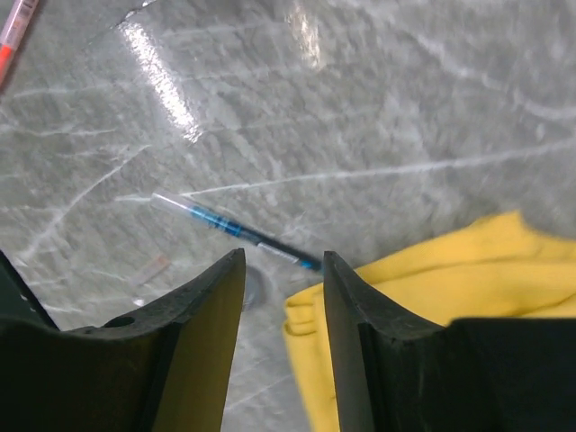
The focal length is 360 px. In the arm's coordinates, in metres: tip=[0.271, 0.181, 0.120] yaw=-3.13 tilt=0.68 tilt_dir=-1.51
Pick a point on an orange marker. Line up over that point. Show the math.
Orange marker: at (21, 20)
Where the gripper would land: (294, 210)
Error right in the image ~ -0.178 m
Error up in the image ~ 0.126 m
Image right, in the arm's axes = (cos(yaw), sin(yaw)) = (cos(-3.13), sin(-3.13)) = (-1.000, -0.012)
Image up, in the arm's axes = (-sin(yaw), cos(yaw)) = (0.012, -1.000)
Move = error right * image right + error up * image up = -0.178 * (-1.000, -0.012) + 0.126 * (0.012, -1.000) = (0.180, -0.124) m
New position = tip + move = (0.271, 0.181) + (0.180, -0.124) = (0.451, 0.057) m
Length of the move = sqrt(0.180**2 + (-0.124)**2) = 0.219 m
Lined up before moving (within 0.02 m)? 0.219 >= 0.02, so no
